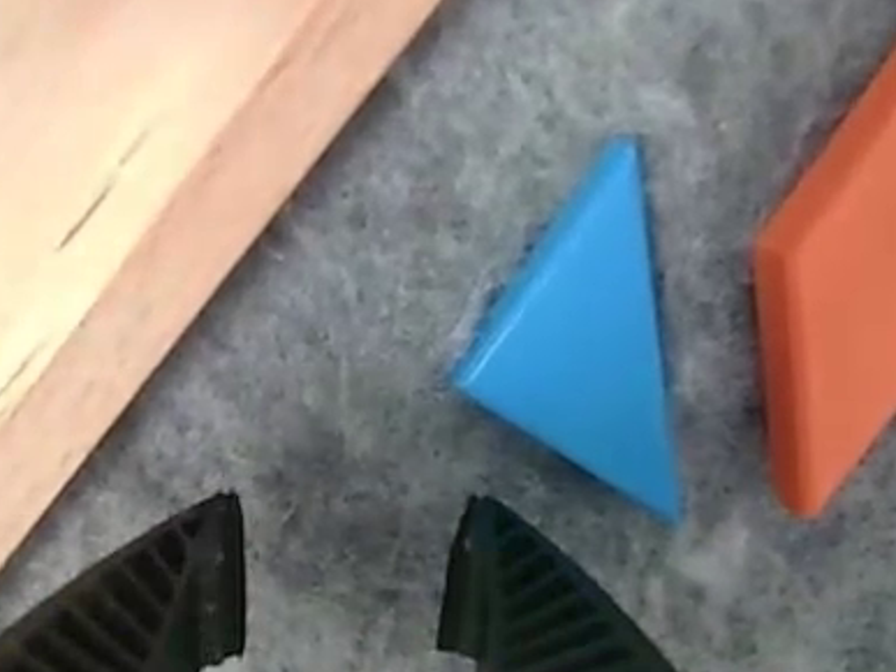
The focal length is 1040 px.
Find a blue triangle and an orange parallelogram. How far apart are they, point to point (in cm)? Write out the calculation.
Blue triangle: at (563, 360), depth: about 12.3 cm
Orange parallelogram: at (892, 239), depth: about 12.0 cm
Offset across the image: about 3.9 cm
Depth offset = 12.3 - 12.0 = 0.3 cm
Distance = sqrt(offset across the image^2 + depth offset^2) = sqrt(3.9^2 + 0.3^2) = 3.9 cm
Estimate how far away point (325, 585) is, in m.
0.137
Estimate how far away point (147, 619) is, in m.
0.104
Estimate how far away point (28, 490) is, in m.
0.124
